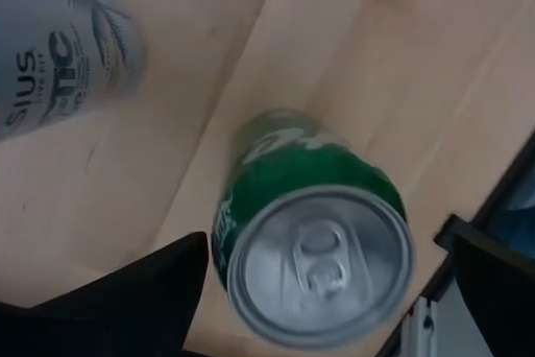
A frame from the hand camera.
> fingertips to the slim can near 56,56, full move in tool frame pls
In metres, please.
0.087 to the left, 0.059 up and 0.014 forward
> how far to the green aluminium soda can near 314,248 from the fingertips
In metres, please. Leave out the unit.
0.019
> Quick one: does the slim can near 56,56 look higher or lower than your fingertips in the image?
Higher.
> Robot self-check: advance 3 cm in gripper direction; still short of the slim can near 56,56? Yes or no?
No.
